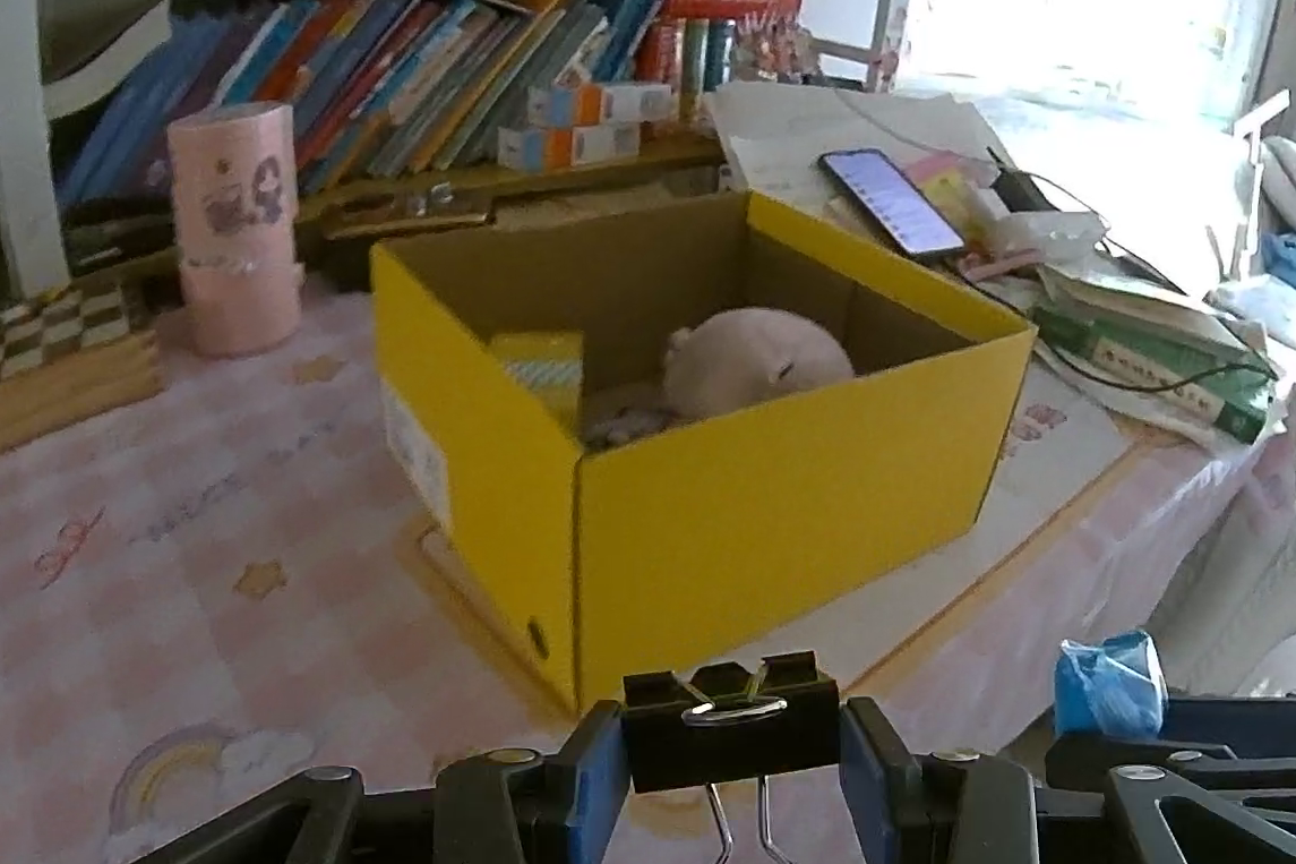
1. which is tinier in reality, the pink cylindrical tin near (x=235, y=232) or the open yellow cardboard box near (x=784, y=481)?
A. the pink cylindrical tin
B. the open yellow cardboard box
A
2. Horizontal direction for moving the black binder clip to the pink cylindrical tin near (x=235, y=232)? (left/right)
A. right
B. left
B
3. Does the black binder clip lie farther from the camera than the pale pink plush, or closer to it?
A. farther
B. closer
B
